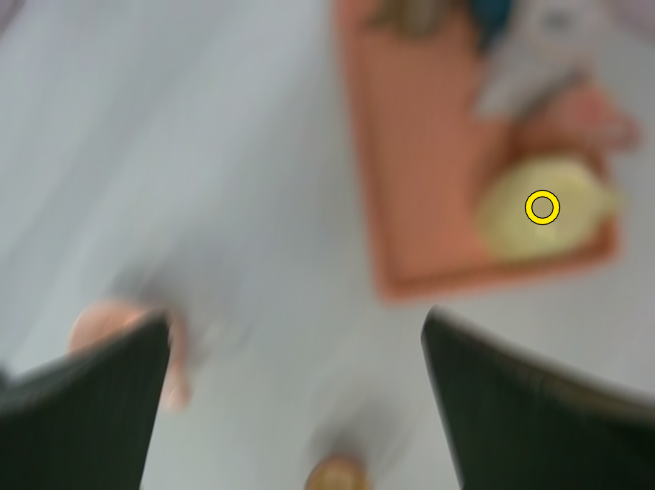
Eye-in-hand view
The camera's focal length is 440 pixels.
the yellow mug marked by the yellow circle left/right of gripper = Right.
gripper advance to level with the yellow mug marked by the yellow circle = 0.160 meters.
